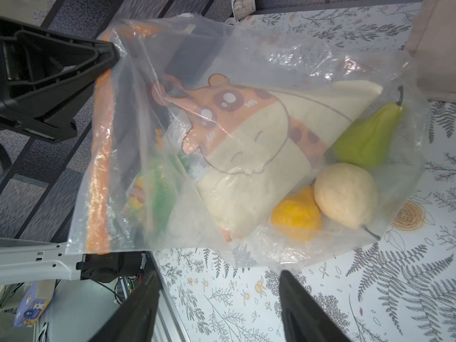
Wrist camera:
Is the pale round fruit to the gripper's left or to its right? Return JSON.

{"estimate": "right"}

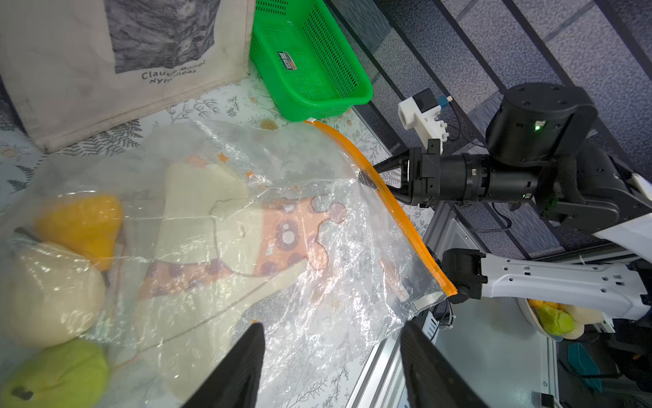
Is the orange zip strip to the gripper's left or to its right? Return JSON.

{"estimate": "right"}

